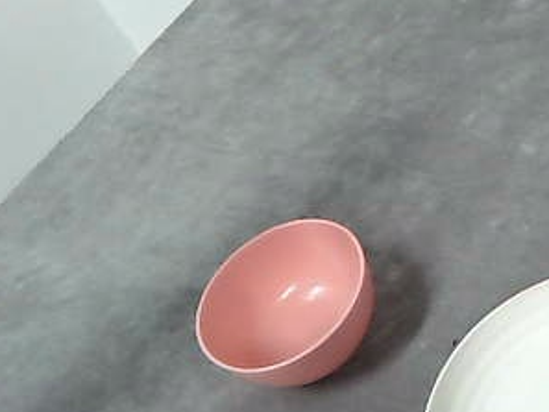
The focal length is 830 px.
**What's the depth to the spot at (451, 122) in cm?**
65.1 centimetres

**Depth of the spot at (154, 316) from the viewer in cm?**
67.2 centimetres

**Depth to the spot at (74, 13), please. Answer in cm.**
135.5 centimetres

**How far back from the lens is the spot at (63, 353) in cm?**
69.6 centimetres

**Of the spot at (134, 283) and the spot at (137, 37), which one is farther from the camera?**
the spot at (137, 37)

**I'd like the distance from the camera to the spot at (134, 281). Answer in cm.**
71.4 centimetres

